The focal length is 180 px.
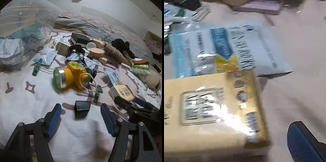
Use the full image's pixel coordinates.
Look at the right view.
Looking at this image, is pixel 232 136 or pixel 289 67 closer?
pixel 232 136

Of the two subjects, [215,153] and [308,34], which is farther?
[308,34]

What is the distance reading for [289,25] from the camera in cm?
19.4

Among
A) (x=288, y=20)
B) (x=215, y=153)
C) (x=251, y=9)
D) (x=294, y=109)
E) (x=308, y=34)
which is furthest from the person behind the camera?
(x=251, y=9)

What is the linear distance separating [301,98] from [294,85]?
1.3cm

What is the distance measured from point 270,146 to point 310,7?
7.58 inches

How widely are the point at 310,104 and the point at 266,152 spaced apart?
0.049 m

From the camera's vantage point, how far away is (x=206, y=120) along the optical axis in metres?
0.096

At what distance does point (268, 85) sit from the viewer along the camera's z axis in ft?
0.466

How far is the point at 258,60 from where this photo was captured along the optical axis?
148mm

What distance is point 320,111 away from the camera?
0.122m

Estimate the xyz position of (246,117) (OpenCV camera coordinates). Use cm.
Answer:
(0.1, 2.0, 9.8)

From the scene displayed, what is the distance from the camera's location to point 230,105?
10.2cm

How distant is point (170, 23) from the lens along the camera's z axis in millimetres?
185

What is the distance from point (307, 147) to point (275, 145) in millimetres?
27

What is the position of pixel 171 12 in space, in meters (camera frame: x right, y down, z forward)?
(-0.096, -0.091, 0.219)

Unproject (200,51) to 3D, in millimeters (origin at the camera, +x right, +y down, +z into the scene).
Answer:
(-35, -24, 143)

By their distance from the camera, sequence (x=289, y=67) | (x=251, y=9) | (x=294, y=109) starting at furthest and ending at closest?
1. (x=251, y=9)
2. (x=289, y=67)
3. (x=294, y=109)

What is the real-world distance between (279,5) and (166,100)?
0.183 meters

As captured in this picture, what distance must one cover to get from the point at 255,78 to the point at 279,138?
0.041m

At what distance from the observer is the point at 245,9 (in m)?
0.226

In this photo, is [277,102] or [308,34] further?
[308,34]

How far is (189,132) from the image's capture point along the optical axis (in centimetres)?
9.1
